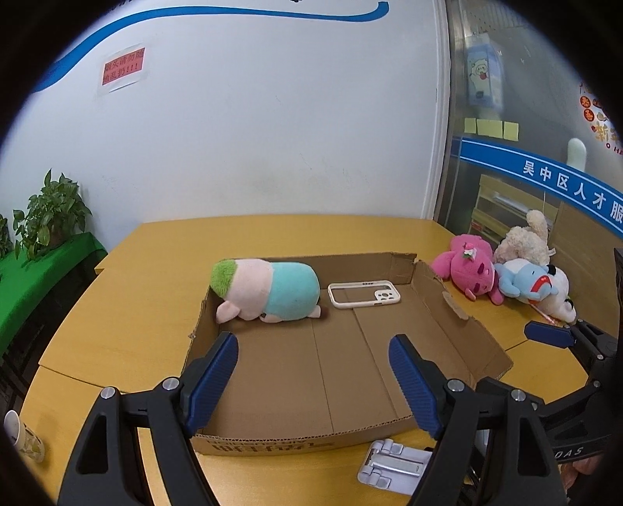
* **sensor-to-pixel <383, 162> distance:** 901 millimeters
* **sensor-to-pixel <405, 186> distance:** 968 millimeters
* **sensor-to-pixel <268, 77> distance:** 657 millimeters
* **sensor-to-pixel <250, 266> distance:** 369 millimeters
* **sensor-to-pixel <185, 341> distance:** 359 millimeters
* **sensor-to-pixel <321, 132> distance:** 805 millimeters
* **pixel <328, 405> depth:** 284 millimeters
